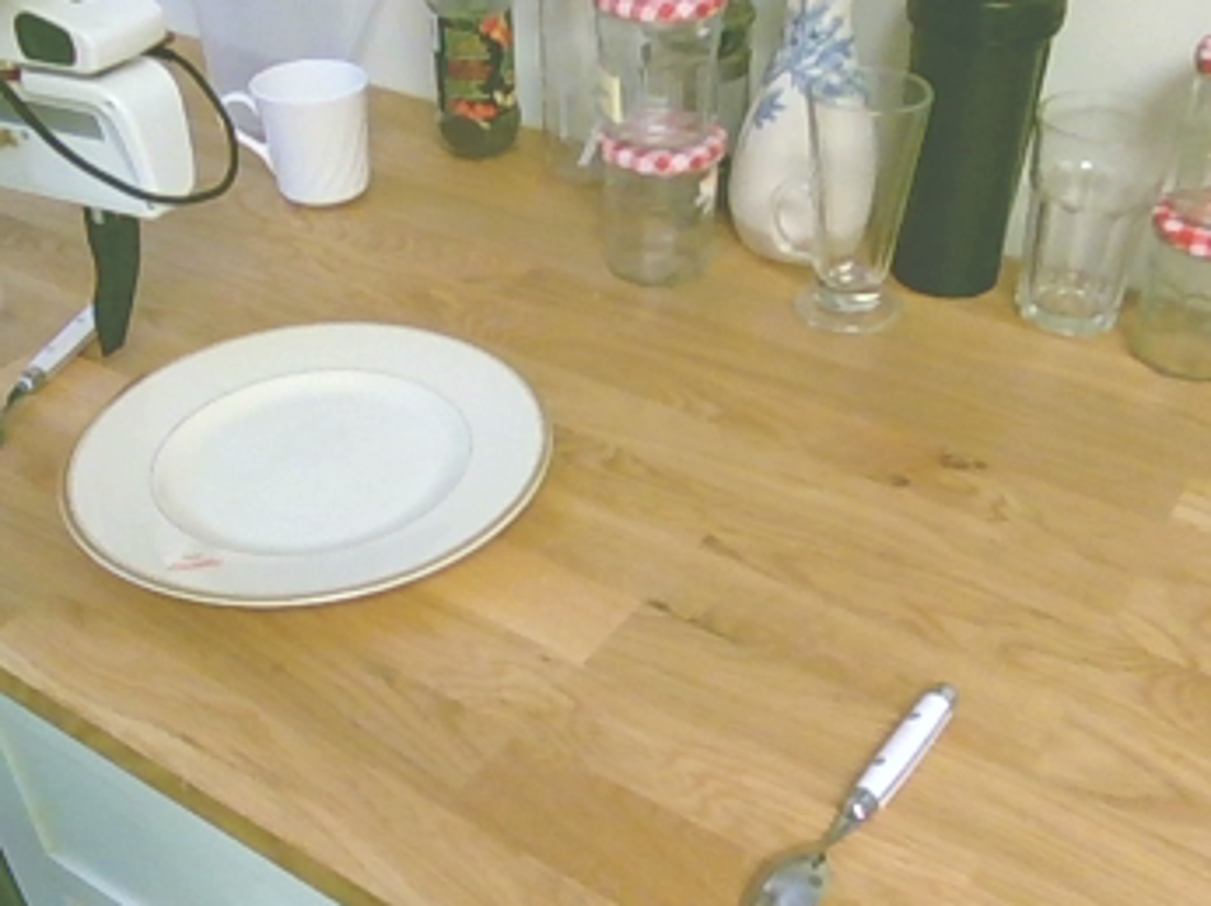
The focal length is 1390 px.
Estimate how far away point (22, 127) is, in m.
0.722
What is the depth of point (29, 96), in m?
0.712
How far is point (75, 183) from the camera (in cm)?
73.0
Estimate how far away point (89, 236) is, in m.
0.755
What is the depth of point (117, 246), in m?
0.761
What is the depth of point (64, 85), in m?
0.687
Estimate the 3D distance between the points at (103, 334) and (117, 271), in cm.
4.1
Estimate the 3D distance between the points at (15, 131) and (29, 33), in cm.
7.0
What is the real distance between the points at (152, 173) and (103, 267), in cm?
8.1
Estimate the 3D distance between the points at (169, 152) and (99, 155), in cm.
3.5
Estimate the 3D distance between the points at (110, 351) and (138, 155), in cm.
13.8
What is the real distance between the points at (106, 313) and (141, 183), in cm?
9.9
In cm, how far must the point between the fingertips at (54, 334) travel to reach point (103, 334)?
4.8
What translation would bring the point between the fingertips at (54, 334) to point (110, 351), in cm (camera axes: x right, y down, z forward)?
4.1, 1.3, -2.2
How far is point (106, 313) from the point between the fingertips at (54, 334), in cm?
5.9
